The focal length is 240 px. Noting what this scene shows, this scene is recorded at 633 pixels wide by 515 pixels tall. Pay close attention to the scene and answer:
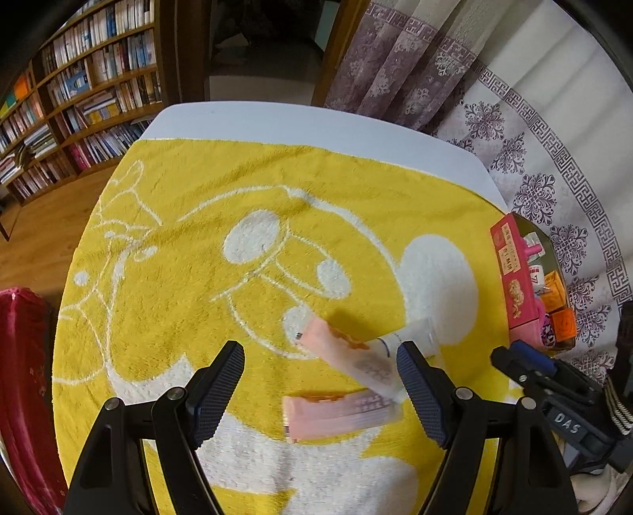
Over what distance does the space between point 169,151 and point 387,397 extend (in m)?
0.425

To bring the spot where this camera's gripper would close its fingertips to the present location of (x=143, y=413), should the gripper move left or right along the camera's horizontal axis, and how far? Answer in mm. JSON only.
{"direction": "left", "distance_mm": 67}

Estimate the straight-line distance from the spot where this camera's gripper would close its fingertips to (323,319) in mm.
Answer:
105

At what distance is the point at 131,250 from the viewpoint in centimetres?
21.2

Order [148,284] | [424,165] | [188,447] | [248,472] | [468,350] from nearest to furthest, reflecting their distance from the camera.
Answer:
1. [188,447]
2. [248,472]
3. [148,284]
4. [468,350]
5. [424,165]

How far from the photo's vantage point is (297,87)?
1530mm

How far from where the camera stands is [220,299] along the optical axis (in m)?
0.220

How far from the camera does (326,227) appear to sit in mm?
278

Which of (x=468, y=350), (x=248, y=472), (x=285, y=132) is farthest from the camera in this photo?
(x=285, y=132)

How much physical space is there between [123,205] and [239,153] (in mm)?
177

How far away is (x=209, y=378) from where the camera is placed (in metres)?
0.087

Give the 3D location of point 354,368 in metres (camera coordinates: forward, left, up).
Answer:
(0.215, -0.032, -0.083)

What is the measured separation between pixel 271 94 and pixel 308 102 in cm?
29.9

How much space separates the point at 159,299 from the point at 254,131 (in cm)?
29.1

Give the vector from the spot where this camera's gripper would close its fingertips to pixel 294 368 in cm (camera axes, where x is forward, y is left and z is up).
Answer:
(7.9, 2.3, -4.6)

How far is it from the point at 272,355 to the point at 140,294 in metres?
0.152

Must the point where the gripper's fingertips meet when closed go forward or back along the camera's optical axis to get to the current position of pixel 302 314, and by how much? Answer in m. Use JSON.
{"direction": "forward", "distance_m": 0.102}

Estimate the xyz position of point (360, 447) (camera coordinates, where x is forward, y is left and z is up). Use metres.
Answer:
(0.188, -0.038, -0.158)

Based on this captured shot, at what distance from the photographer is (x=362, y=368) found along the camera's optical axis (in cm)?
21.6

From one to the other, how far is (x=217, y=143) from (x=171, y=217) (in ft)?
0.481

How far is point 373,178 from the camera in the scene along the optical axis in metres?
0.335

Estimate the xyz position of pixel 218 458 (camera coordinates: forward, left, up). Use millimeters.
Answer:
(155, 88, -156)

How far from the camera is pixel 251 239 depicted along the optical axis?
0.252 meters

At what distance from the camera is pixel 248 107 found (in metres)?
0.360

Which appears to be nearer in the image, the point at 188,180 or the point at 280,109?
the point at 188,180

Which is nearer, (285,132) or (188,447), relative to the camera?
(188,447)

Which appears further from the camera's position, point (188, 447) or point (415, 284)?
point (415, 284)
